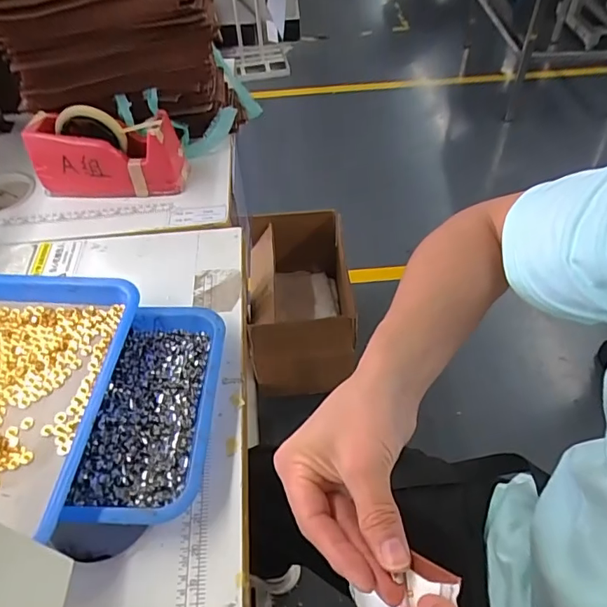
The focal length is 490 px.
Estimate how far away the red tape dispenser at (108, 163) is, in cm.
68.9
